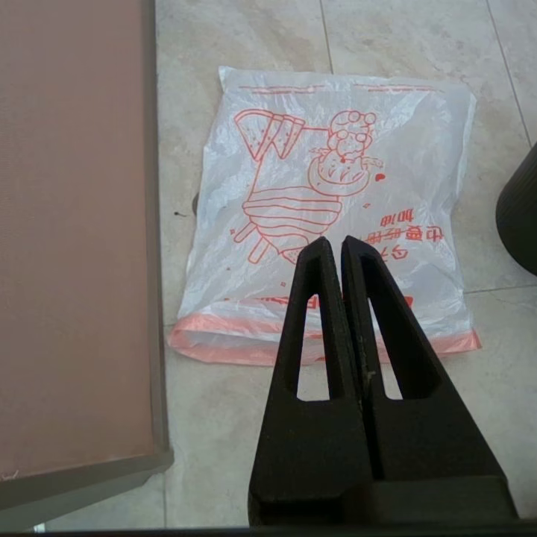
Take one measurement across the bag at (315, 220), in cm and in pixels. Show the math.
Actual span ≈ 35.7 cm
Edge pixels: (197, 213), (451, 229)
Apparent span = √((451 − 197)² + (229 − 213)²) = 255 px
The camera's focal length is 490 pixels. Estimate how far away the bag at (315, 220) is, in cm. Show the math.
Distance from the camera = focal length × actual span / apparent span = 490 × 35.7 / 255 = 68.6 cm
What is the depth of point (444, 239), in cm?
61.1
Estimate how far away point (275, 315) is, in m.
0.59
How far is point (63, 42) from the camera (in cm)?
46.0
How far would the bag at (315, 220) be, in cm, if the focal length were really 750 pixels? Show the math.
Distance from the camera = focal length × actual span / apparent span = 750 × 35.7 / 255 = 105.0 cm
